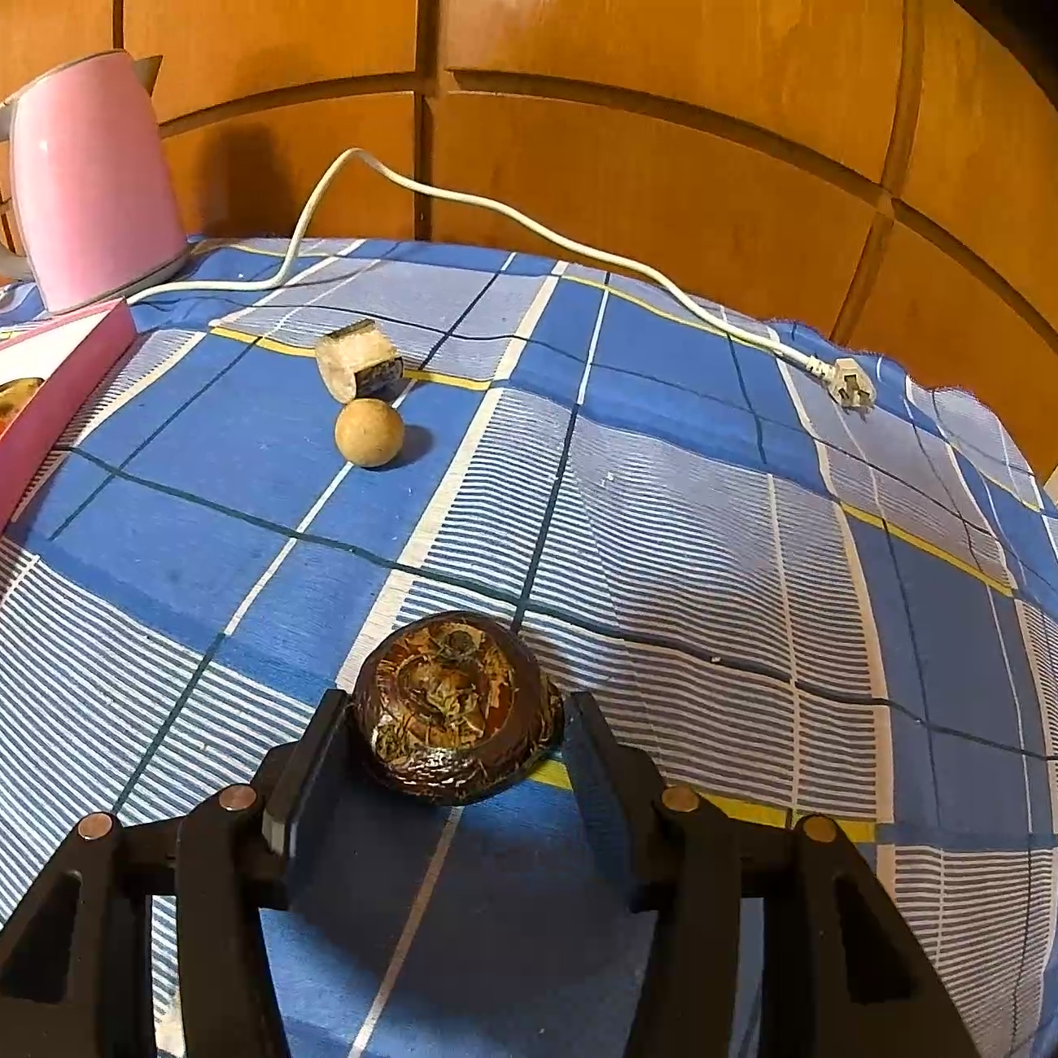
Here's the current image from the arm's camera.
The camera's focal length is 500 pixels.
From the viewpoint of this photo, the blue checked cloth located at (x=854, y=618) is 146 mm away.
To grasp the small tan round fruit located at (x=370, y=431), the gripper must open about 25 mm.
Measured point to point, the small tan round fruit located at (x=370, y=431) and the blue checked cloth located at (x=854, y=618) are 196 mm apart.
Relative to the camera, the small tan round fruit located at (x=370, y=431) sits at a depth of 168 mm.
